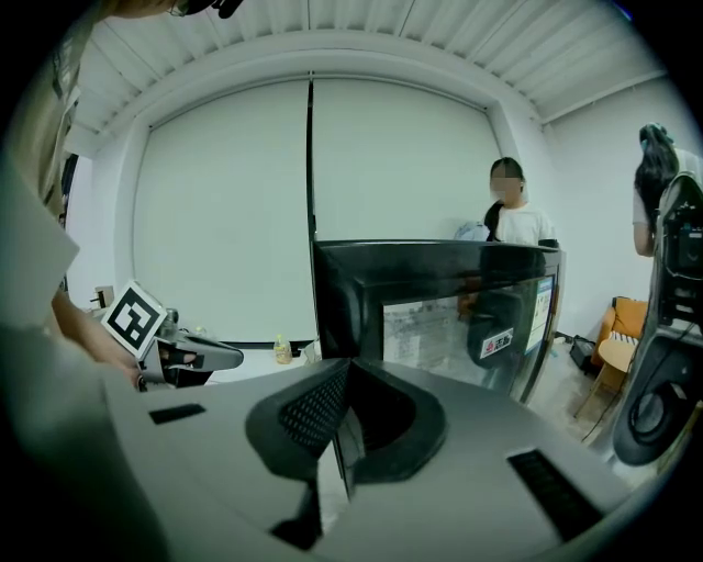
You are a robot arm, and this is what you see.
From the viewpoint of this photo, the spot at (313, 192) is 1013mm away.
When the spot at (209, 231) and the spot at (487, 195) are compared by camera distance, the farther is the spot at (487, 195).
Measured point to point, the spot at (432, 146) and the spot at (298, 229) are 1193mm apart.
Going straight from the spot at (313, 192) to the spot at (320, 231) covers 263mm.
The distance of the spot at (405, 217) from the spot at (209, 231) is about 1362mm.
From the lens, the spot at (298, 229) is about 985mm away.
